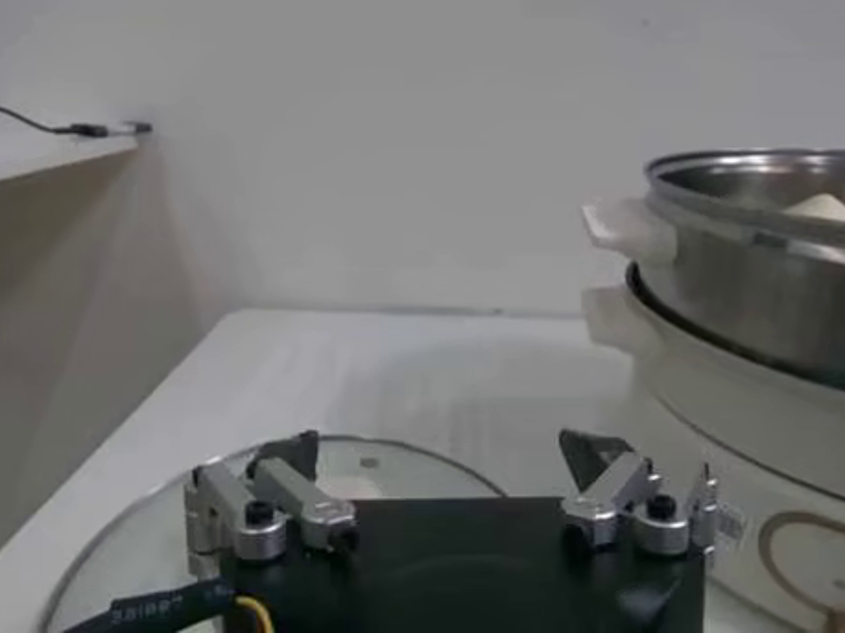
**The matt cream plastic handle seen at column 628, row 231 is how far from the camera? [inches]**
13.4 inches

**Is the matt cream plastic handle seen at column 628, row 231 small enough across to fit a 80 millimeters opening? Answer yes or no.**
yes

